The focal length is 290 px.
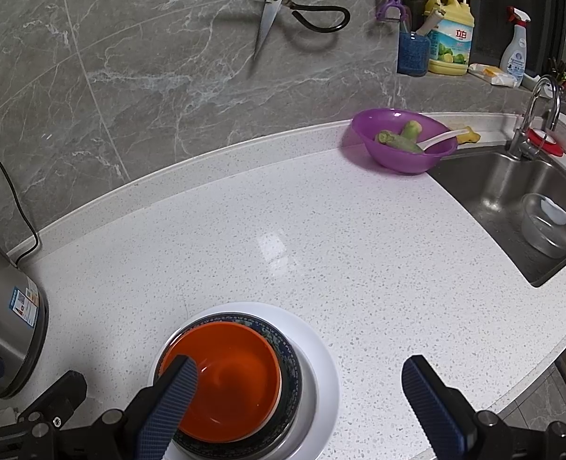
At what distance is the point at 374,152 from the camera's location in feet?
1.76

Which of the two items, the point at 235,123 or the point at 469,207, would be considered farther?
the point at 469,207

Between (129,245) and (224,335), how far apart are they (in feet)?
1.12

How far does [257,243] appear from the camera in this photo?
0.45 m

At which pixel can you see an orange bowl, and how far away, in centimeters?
[237,377], 25.6 centimeters

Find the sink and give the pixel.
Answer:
(528, 208)

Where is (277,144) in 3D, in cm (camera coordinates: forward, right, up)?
(58.8, -1.3, 18.1)

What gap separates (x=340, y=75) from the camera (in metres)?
0.54

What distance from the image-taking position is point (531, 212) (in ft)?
2.41

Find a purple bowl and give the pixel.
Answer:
[404, 147]

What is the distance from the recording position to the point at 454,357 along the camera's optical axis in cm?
28.4

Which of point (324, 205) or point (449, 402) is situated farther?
point (324, 205)

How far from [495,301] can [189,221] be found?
20.80 inches

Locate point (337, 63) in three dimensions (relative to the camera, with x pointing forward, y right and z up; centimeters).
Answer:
(51.5, 10.5, 34.7)

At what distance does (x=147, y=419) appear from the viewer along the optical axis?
0.07 m

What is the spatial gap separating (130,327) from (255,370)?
0.23 m

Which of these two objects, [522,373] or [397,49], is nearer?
[522,373]

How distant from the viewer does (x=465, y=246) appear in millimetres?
407

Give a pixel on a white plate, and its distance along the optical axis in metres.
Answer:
(324, 392), 0.262 metres

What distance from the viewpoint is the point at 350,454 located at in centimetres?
22.5

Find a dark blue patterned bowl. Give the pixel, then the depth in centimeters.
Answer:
(292, 363), 24.5 centimeters

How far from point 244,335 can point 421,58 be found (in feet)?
2.25
